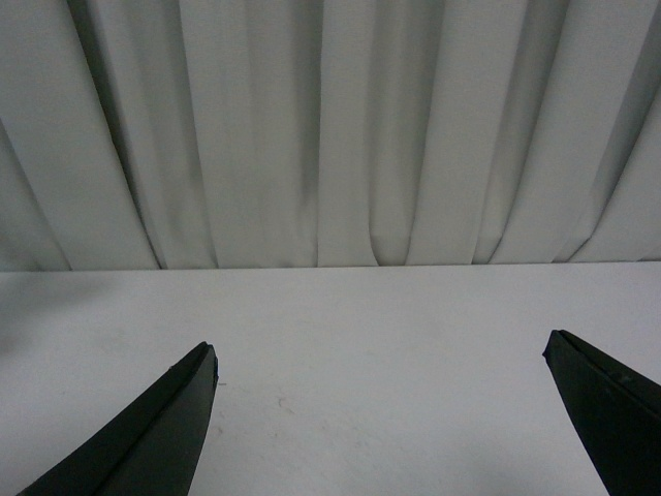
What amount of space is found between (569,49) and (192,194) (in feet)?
1.481

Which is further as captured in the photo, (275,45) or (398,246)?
(398,246)

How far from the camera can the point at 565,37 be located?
0.421m

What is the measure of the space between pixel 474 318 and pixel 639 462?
1.443 ft

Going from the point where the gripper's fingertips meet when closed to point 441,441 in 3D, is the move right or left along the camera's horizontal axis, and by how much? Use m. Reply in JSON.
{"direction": "right", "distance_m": 0.089}

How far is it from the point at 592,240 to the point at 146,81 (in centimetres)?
60.0

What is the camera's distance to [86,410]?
38.5cm

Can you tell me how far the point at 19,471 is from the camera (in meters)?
0.336

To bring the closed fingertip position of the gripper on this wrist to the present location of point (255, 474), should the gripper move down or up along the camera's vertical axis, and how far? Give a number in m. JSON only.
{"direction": "down", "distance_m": 0.158}

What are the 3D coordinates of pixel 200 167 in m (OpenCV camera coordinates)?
(-0.156, -0.102, 0.492)

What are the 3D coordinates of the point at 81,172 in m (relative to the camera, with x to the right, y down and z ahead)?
(-0.288, -0.093, 0.470)

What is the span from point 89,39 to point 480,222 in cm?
49.1

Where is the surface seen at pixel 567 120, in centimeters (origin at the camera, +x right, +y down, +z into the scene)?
(26.7, -15.0, 46.1)

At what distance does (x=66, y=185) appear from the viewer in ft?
1.575

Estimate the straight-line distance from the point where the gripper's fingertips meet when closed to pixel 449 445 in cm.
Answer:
30.9

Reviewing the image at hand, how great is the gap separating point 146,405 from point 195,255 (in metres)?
0.517

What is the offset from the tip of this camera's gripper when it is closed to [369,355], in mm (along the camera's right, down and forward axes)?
(34, 89, 345)

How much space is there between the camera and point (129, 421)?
0.236 feet

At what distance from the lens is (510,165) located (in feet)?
1.686

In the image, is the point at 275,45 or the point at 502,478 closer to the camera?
the point at 502,478

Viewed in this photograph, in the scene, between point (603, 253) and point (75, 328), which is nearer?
point (75, 328)

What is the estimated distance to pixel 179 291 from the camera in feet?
1.771

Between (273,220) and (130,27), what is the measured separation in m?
0.252

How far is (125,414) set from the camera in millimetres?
73

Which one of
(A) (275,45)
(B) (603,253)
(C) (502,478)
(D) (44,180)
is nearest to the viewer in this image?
(C) (502,478)

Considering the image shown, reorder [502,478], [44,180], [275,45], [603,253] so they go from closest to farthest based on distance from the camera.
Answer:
[502,478] < [275,45] < [44,180] < [603,253]

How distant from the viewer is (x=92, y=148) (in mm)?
453
